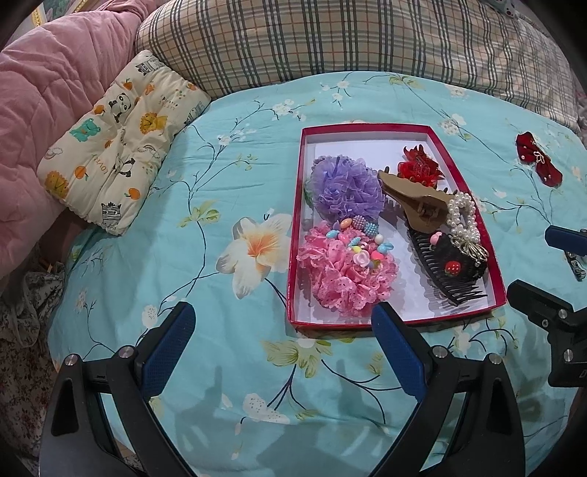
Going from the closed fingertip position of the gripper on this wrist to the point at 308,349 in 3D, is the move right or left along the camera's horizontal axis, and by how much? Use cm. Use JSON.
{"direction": "right", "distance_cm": 2.3}

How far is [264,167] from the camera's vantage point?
33.6 cm

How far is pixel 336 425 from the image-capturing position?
0.13 metres

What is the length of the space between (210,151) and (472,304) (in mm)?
459

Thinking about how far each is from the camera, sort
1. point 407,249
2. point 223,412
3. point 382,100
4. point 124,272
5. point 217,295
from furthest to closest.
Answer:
point 382,100, point 124,272, point 217,295, point 407,249, point 223,412

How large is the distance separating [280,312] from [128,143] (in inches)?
18.96

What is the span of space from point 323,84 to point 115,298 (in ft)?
1.80

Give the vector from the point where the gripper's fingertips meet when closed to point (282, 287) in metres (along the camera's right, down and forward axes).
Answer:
(0.000, 0.011, 0.087)

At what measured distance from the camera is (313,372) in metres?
0.16

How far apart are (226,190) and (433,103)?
1.399ft

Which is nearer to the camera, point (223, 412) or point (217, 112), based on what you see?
point (223, 412)

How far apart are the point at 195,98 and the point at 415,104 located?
500 mm

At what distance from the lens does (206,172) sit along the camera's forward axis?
0.37m

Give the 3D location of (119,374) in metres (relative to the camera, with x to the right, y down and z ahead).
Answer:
(-0.055, 0.045, 0.051)

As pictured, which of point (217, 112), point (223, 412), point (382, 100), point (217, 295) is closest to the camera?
point (223, 412)

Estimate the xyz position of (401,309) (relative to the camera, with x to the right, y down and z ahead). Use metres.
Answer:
(0.109, 0.064, 0.181)

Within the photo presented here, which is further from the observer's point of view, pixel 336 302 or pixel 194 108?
pixel 194 108

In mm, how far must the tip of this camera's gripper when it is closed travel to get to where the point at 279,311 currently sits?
80

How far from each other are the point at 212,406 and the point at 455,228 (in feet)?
0.93

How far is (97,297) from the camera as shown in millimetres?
270

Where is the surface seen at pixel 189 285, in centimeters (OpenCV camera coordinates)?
(-10.9, 5.3, 24.9)

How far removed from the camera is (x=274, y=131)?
14.70 inches

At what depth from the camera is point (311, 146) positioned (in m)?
0.34

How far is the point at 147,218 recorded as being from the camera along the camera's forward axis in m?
0.35

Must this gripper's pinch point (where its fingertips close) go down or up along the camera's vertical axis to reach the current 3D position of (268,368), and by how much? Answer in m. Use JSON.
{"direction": "down", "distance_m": 0.075}

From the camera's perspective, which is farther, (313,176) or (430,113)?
(430,113)

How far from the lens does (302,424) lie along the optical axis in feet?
0.45
